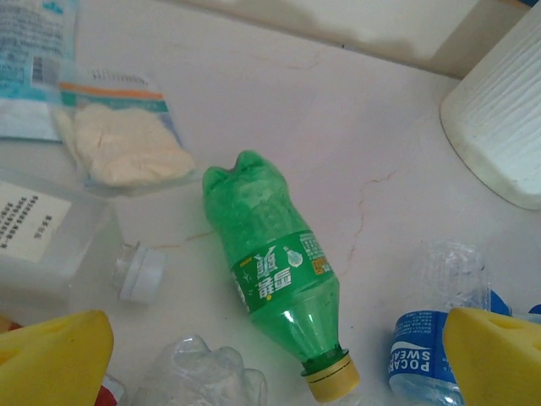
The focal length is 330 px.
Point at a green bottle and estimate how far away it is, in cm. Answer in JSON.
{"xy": [275, 271], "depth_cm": 19.0}
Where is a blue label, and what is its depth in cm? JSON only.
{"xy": [414, 351], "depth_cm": 21.5}
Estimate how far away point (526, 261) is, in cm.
39.1
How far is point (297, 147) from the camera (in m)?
0.332
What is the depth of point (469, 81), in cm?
45.5
